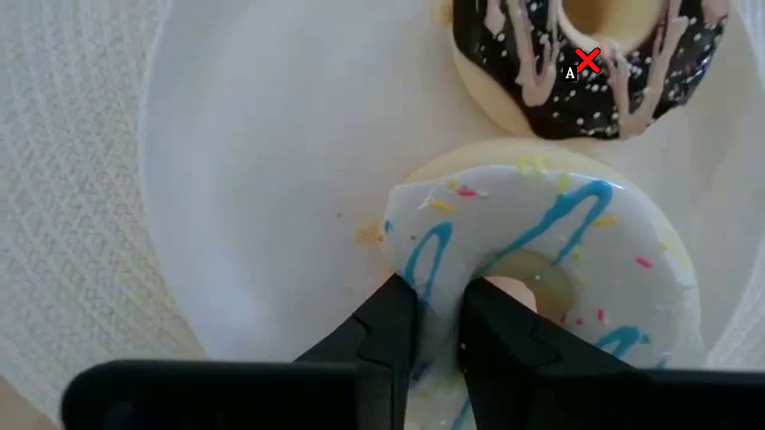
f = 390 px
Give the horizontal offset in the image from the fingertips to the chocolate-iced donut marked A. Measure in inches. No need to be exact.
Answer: 2 inches right
